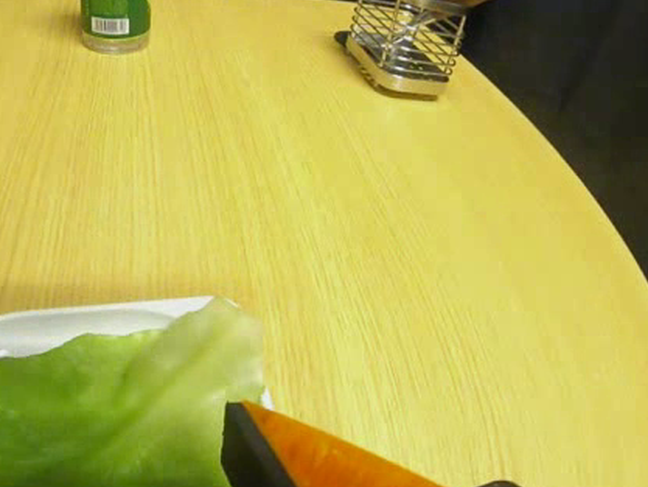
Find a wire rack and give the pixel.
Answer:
(407,28)

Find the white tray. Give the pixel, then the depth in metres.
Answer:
(3,338), 0.172 metres

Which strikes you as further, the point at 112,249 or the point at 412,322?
the point at 412,322

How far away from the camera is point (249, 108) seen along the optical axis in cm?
36.3

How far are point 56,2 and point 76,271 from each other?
427 mm

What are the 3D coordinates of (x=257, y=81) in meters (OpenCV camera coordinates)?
(-0.047, -0.150, 0.398)

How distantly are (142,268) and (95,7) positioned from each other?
0.274 m

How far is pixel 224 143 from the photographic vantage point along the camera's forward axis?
12.64 inches

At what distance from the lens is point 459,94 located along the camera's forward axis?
1.640 feet

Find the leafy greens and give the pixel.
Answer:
(98,473)

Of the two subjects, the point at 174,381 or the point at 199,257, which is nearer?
the point at 174,381

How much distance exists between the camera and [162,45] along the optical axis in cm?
40.8

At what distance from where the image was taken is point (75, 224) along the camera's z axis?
23.7 centimetres

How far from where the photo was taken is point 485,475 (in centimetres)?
20.9

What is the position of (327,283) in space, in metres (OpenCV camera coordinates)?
(0.002, 0.023, 0.260)

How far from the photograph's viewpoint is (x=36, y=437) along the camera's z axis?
12.7cm

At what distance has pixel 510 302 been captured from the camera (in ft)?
0.969

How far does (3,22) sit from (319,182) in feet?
1.221

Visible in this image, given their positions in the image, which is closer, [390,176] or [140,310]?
[140,310]

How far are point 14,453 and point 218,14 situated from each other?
0.517 metres
